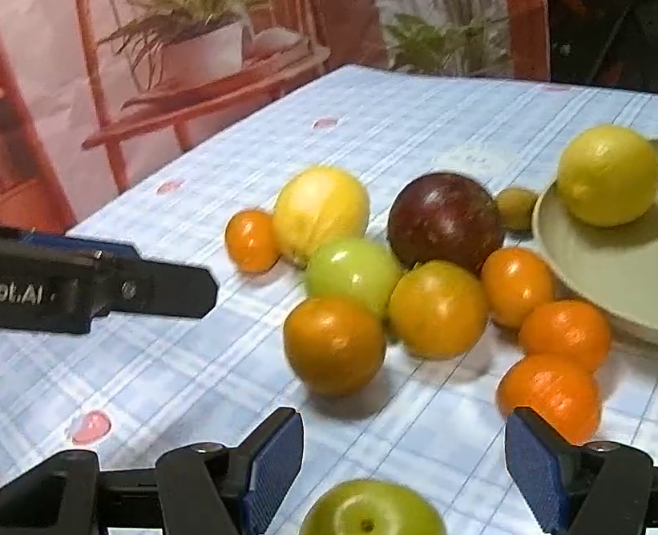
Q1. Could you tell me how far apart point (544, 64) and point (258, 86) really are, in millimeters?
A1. About 615 mm, straight-line.

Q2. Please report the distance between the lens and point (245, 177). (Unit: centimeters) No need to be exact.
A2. The camera is 50 cm from point (245, 177).

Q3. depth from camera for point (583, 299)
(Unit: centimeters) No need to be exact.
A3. Roughly 24 cm.

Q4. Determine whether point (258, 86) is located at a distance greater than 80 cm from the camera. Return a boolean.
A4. true

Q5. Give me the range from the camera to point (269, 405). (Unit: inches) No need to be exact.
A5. Depth: 11 in.

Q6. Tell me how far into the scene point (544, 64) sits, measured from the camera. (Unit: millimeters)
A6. About 1175 mm.

